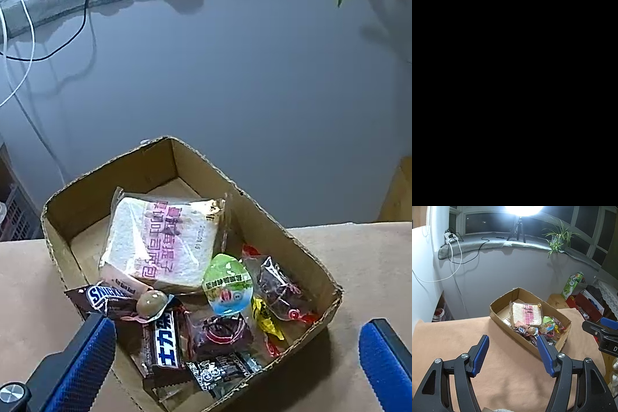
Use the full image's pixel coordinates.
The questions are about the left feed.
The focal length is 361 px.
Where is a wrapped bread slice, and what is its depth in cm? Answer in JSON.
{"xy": [162, 244], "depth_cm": 31.5}
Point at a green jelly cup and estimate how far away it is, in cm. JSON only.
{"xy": [225, 285], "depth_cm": 28.0}
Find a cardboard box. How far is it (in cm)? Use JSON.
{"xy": [321, 291], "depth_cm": 28.2}
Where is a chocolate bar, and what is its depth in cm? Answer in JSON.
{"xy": [101, 296], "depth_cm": 27.0}
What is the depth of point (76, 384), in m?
0.081
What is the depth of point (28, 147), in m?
0.749
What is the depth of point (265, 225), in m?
0.312
